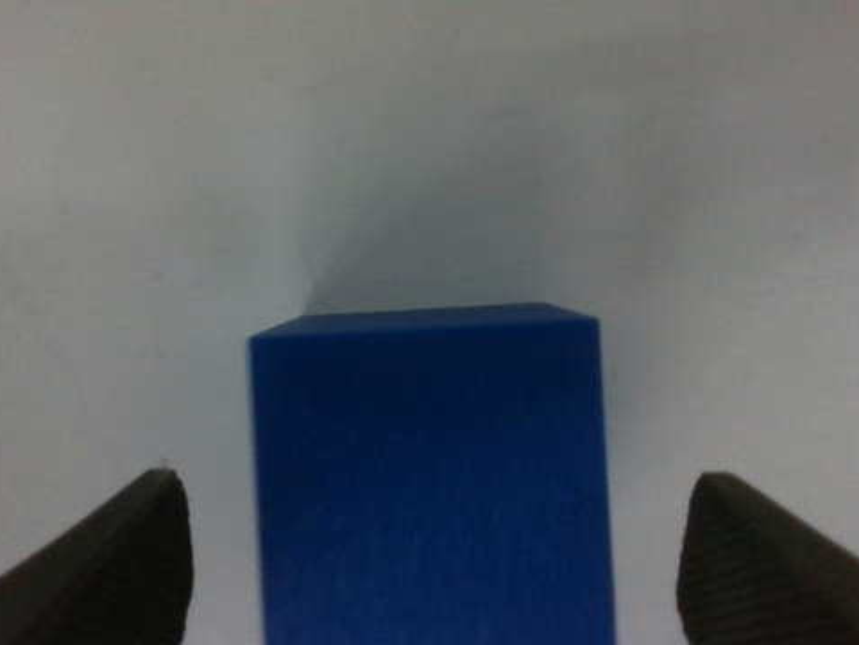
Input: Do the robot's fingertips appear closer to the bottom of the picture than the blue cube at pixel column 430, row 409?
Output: yes
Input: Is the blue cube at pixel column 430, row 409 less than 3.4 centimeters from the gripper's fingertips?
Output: yes
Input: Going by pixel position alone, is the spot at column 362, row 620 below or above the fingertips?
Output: below
